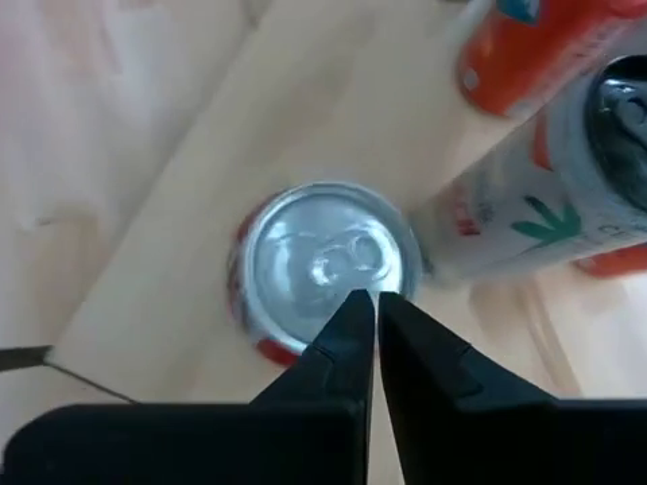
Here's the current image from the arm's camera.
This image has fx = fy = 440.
(1) Please tell me whether pixel x=12, y=212 or pixel x=635, y=201 is farther from the camera.
Solution: Pixel x=12, y=212, it's more distant.
(2) When you look at this photo, can you tell me which of the two, pixel x=291, y=379 or pixel x=14, y=163, is positioned farther away from the camera that took it?
Solution: Pixel x=14, y=163 is deeper.
(3) Work out which of pixel x=402, y=232 and pixel x=489, y=159 is closer to the camera.
Solution: Pixel x=402, y=232 is closer to the camera.
(4) depth of pixel x=258, y=143
Solution: It's 0.268 meters away.
